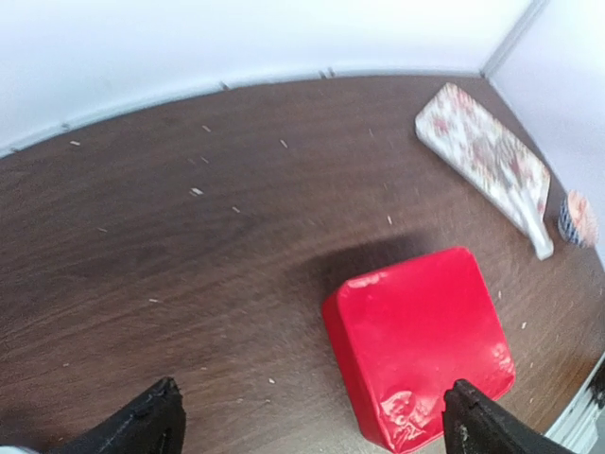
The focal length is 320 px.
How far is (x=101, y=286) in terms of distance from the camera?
30.3 cm

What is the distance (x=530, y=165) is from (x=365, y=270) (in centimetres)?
48.0

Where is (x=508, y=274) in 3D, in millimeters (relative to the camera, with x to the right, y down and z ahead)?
(309, 59, 433)

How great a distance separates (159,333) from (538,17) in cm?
98.1

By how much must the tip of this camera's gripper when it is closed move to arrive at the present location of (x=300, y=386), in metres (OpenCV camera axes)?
(-0.012, 0.105, 0.219)

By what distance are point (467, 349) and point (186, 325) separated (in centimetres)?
30.1

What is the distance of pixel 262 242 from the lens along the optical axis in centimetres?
36.7

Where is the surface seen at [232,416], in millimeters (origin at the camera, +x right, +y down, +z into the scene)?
(-80, 183, 284)

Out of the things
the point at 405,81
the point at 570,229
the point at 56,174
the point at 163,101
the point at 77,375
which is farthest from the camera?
the point at 405,81

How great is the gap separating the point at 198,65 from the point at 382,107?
0.314m

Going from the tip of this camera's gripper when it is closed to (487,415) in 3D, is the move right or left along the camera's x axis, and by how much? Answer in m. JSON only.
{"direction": "right", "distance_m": 0.046}

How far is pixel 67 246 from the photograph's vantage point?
308 mm

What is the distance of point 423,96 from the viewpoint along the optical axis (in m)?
0.559

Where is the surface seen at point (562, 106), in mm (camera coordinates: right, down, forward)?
(604, -312, 555)

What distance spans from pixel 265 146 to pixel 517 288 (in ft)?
1.446

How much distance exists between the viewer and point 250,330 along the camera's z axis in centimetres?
32.5

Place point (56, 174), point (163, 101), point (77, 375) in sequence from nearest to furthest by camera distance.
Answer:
point (77, 375)
point (56, 174)
point (163, 101)

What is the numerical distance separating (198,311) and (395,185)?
31.4 cm

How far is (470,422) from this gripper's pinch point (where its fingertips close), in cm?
4.9

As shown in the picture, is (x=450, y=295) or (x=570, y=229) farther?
(x=570, y=229)

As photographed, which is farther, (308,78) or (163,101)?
(308,78)

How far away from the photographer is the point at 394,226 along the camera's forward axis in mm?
417

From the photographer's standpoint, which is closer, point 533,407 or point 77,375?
point 77,375

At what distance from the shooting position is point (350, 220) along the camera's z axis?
1.329ft

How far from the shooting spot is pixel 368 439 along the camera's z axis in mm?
293

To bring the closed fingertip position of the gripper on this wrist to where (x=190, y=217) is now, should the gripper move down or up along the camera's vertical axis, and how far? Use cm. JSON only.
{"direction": "up", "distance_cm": 7.6}

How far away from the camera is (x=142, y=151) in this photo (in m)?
0.379
